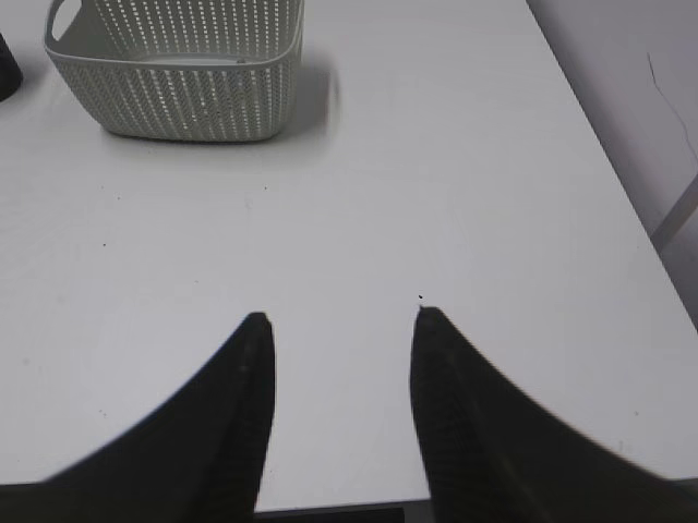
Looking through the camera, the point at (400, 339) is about 0.366 meters away.
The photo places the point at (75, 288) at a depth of 0.391 meters.
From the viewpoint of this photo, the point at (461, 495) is 0.083 meters away.
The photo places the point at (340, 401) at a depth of 0.340 meters.
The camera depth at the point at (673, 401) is 0.343 meters.
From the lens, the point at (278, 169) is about 0.466 meters away.
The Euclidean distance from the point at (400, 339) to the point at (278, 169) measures 0.191 meters.
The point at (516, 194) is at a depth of 0.449 meters.
